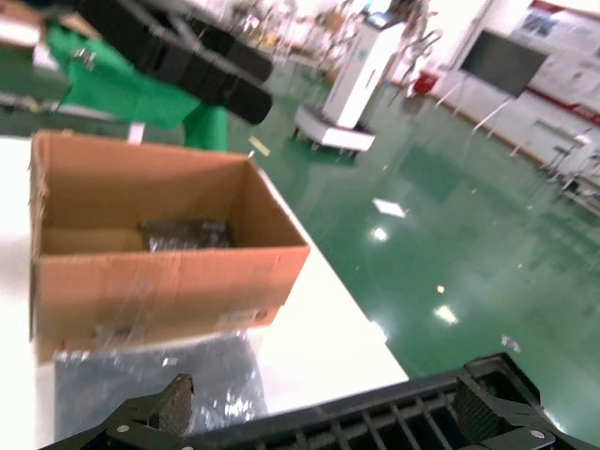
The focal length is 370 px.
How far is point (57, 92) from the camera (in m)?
2.323
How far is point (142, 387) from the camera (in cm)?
42.9
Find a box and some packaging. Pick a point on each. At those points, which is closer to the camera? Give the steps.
Box: pixel (159, 258), depth ≈ 38.1 cm
Packaging: pixel (159, 375), depth ≈ 44.8 cm
Comparison: 38.1 < 44.8
Closer: box
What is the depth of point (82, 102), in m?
1.200
